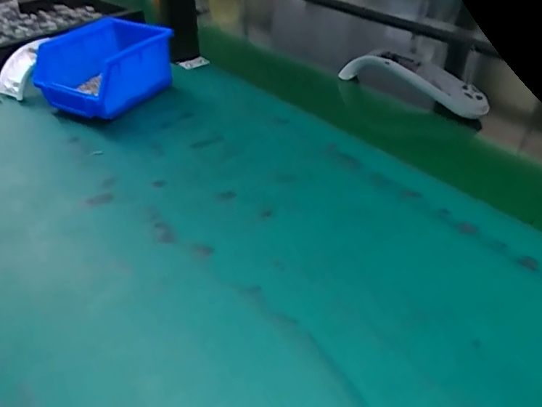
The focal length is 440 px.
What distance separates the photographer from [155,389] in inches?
10.29

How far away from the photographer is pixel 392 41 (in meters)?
1.785

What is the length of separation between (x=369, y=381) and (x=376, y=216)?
158 millimetres

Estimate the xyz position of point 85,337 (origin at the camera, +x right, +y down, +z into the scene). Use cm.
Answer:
(-12.2, 8.8, 28.6)

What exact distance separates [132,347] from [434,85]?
1.548ft

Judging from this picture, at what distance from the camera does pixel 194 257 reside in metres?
0.344

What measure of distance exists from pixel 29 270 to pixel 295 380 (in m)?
0.220

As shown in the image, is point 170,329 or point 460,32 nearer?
point 170,329

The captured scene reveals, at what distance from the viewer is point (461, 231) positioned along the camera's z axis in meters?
0.370

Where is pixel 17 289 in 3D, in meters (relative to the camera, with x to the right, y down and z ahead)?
(-0.187, 0.064, 0.322)

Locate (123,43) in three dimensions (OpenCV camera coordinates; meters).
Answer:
(-0.171, -0.185, 0.506)

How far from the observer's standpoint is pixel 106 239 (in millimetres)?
364

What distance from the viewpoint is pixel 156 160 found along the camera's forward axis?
1.475 ft

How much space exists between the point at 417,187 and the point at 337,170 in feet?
0.251

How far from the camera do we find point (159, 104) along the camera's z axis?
55.5 centimetres

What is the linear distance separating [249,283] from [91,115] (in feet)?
1.009

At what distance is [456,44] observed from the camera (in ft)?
4.233

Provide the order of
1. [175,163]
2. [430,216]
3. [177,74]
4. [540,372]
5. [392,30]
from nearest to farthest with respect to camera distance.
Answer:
[540,372]
[430,216]
[175,163]
[177,74]
[392,30]

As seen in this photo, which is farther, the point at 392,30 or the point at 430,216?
the point at 392,30

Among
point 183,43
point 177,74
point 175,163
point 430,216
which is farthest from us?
point 183,43

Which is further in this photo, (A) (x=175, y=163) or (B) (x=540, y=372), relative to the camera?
(A) (x=175, y=163)

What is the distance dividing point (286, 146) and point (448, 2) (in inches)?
67.87

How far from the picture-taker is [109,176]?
42.4 centimetres
